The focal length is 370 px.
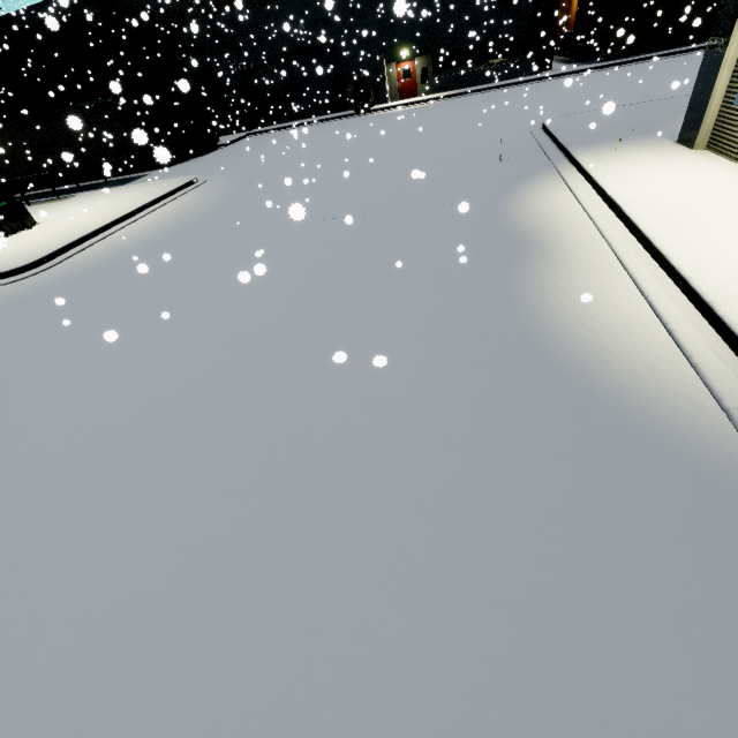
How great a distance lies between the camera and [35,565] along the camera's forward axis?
3.50 m

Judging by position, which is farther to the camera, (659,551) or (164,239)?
(164,239)

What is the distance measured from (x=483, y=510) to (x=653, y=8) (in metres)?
36.6

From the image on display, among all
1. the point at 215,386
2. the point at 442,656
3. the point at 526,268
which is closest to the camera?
the point at 442,656

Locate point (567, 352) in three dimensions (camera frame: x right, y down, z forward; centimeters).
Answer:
(240, -20, 446)

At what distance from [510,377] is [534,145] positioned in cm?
1168

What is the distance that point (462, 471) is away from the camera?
11.4 feet

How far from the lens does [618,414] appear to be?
3654 millimetres

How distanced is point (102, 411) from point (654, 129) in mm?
14781

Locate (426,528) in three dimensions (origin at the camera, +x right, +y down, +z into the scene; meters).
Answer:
(0.48, 1.35, 3.13)

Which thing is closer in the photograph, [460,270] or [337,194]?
[460,270]

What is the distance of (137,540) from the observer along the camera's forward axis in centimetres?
352

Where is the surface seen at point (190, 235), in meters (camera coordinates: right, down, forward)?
(-5.42, -4.05, 11.23)

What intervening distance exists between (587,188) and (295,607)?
31.9 ft

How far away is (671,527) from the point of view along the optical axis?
110 inches

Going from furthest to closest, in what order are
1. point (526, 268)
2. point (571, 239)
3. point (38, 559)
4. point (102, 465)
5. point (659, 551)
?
point (571, 239) > point (526, 268) > point (102, 465) > point (38, 559) > point (659, 551)

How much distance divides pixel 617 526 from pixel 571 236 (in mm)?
5652

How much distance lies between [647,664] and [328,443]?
2.96m

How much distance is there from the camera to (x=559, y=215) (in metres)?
7.65

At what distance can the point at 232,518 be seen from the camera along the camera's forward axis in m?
3.53

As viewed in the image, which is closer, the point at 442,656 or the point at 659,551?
the point at 442,656

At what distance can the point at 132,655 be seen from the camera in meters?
2.79

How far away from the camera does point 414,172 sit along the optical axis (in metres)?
6.97
